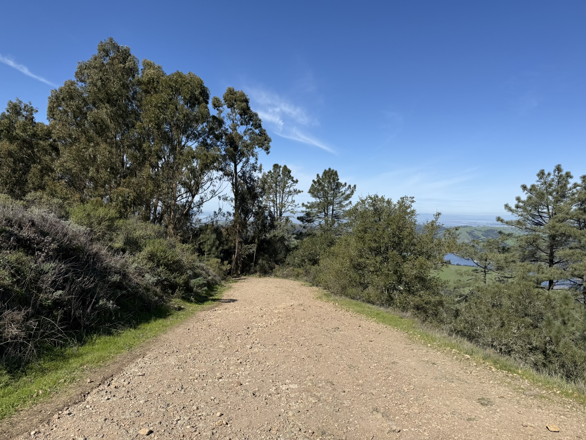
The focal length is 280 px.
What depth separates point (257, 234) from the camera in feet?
87.4

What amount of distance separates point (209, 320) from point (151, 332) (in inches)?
70.4

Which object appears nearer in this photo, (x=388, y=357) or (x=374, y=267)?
(x=388, y=357)

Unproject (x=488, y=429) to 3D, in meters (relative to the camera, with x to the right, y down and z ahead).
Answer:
(2.36, 2.52, 3.37)

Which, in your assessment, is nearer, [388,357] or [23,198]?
[388,357]

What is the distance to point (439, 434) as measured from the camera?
328 cm

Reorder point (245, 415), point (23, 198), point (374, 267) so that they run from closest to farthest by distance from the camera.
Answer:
1. point (245, 415)
2. point (374, 267)
3. point (23, 198)

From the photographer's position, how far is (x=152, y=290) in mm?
8578

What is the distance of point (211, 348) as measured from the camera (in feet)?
19.0

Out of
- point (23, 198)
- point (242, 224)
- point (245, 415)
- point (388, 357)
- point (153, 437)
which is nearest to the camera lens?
point (153, 437)

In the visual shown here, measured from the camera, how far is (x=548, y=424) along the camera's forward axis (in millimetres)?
3490

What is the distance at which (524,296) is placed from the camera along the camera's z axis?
10914 mm

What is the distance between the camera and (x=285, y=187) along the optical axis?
28.4 metres

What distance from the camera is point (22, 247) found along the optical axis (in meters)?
5.68

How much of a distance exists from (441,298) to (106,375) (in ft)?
35.0

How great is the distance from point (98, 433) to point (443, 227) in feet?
44.2

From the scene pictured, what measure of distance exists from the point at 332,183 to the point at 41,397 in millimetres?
28796

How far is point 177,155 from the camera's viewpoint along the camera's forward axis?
1716cm

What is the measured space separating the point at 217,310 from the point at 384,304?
665cm

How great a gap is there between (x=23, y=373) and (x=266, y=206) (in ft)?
75.0

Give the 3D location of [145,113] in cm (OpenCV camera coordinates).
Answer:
(-856, -619, 1623)

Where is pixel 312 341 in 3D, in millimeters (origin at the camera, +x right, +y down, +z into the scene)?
(463, 2832, 6523)

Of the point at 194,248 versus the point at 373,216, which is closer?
the point at 373,216
